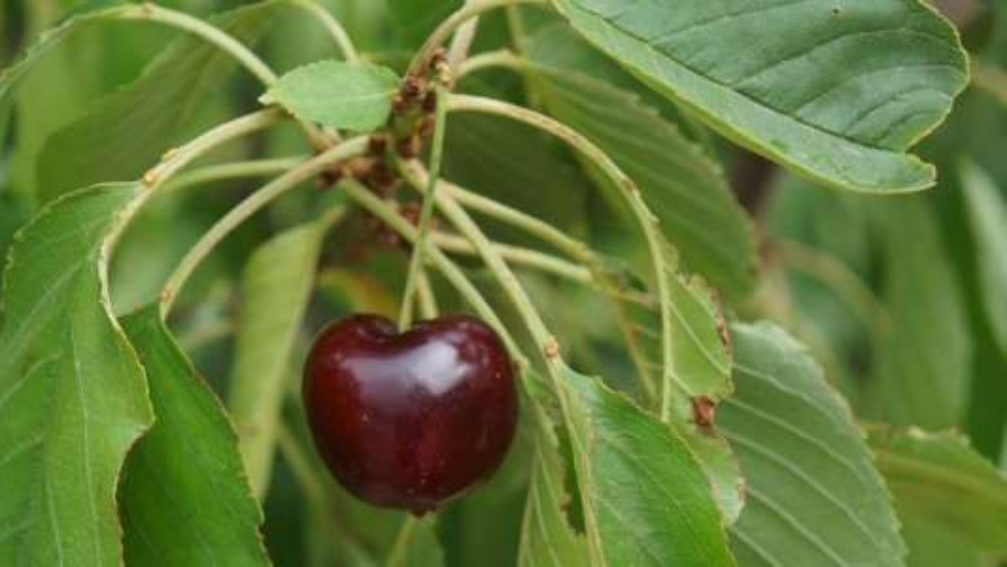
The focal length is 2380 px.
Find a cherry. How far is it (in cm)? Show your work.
Pixel: (410, 407)
Edges: (305, 395), (514, 420)
Span in the image = sqrt((514 - 305)^2 + (420 - 395)^2) = 210 px
Real span: about 2.4 cm
Distance from the camera = focal length * real span / span in the image = 2380 * 2.4 / 210 = 27.2 cm
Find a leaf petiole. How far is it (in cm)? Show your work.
Pixel: (248, 212)
Edges: (159, 293), (365, 137)
Span in the image = sqrt((365 - 159)^2 + (293 - 137)^2) = 258 px
Real span: about 3.2 cm
Distance from the camera = focal length * real span / span in the image = 2380 * 3.2 / 258 = 29.5 cm
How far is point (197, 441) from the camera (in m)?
0.274
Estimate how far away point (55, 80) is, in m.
0.378
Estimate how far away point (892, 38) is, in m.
0.271
